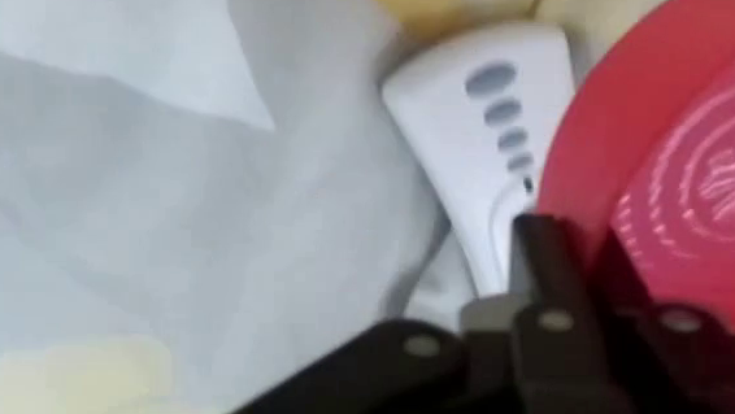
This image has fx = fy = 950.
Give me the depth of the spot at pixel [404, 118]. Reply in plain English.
Around 30.7cm.

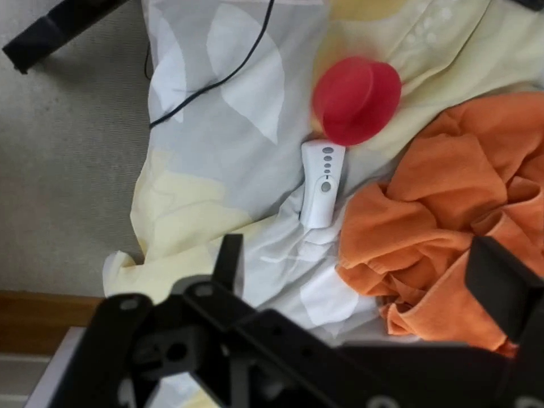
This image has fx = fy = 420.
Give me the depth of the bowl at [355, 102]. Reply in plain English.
Around 58.1cm.

